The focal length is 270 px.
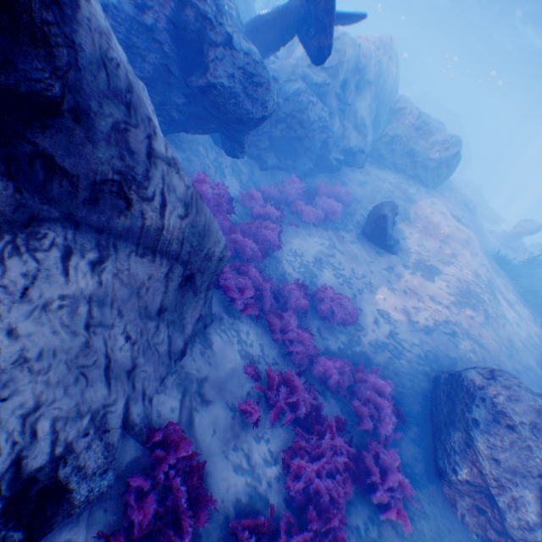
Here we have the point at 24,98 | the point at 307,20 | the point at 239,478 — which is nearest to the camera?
the point at 24,98

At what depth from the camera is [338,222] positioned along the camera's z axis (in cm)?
1232

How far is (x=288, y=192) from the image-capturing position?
469 inches

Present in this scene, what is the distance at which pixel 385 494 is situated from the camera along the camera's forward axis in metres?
4.80

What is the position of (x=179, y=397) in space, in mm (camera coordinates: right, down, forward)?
(-1392, 1918, 4105)

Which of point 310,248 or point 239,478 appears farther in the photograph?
point 310,248

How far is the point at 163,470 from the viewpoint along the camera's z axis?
9.73 feet

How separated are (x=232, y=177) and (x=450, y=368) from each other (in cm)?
1022

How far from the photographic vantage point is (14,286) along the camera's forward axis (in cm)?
240

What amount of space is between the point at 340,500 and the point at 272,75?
13.1 metres

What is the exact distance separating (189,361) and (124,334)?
1.46 meters

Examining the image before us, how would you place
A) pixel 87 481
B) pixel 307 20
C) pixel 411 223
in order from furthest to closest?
pixel 411 223
pixel 307 20
pixel 87 481

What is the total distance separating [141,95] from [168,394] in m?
4.02

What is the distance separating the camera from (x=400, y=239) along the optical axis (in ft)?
40.0

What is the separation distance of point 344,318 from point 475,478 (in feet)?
15.3

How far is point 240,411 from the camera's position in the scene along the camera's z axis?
16.1ft

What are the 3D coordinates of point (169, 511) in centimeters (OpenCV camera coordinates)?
(-111, 264, 297)

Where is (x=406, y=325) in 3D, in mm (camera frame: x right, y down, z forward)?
(4541, 1825, 9055)

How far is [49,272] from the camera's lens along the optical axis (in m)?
2.64

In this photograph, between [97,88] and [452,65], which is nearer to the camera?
[97,88]

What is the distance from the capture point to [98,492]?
2.55 meters

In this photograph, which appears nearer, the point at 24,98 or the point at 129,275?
the point at 24,98

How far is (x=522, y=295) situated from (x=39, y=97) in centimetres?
1911
